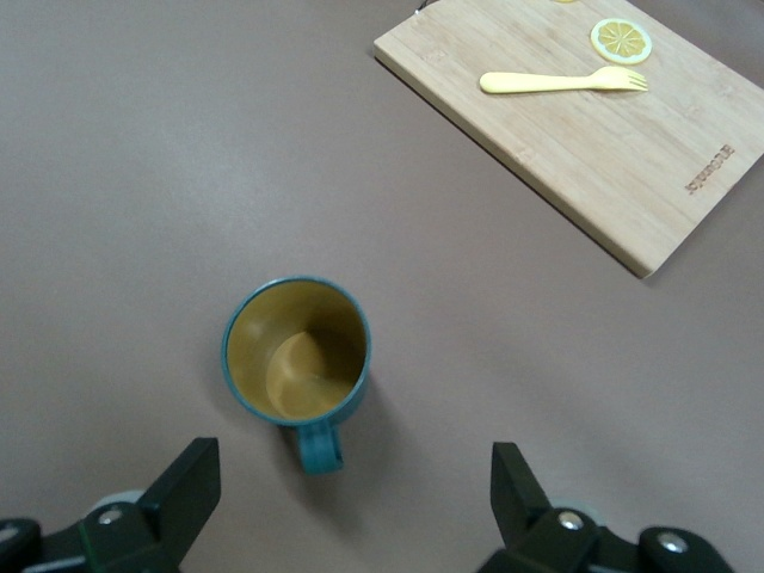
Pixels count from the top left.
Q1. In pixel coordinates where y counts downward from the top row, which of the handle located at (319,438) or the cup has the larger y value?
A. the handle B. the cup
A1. A.

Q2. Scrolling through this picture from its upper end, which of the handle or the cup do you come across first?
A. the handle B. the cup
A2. B.

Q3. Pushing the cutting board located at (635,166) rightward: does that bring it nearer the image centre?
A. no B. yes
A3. A.

